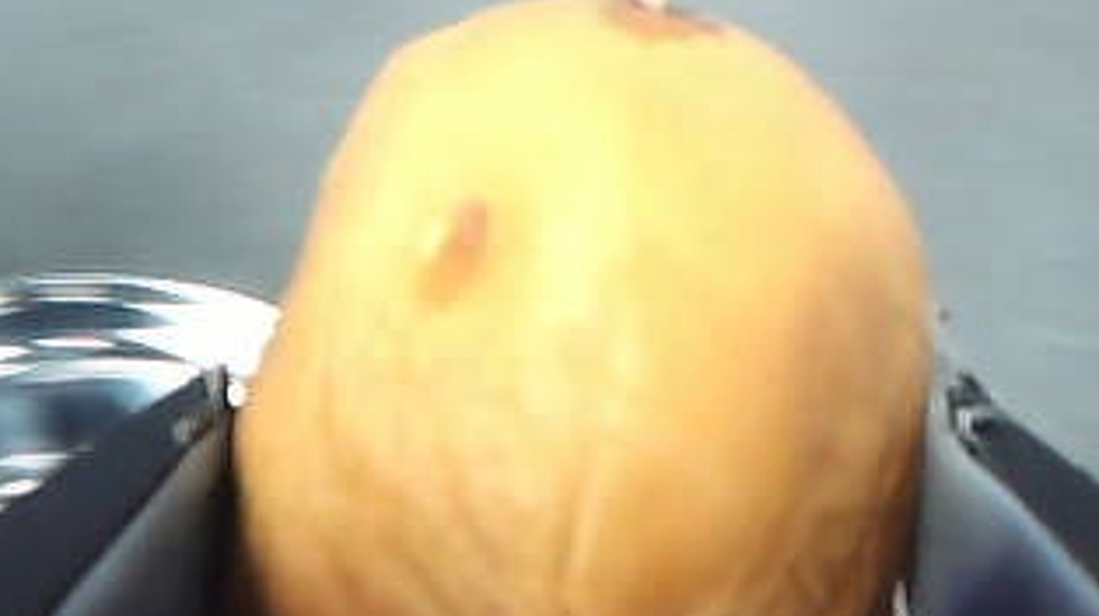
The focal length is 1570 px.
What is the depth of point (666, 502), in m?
0.096
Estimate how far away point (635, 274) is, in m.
0.099
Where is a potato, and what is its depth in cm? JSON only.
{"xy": [586, 411], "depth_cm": 9.6}
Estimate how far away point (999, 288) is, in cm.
63.4
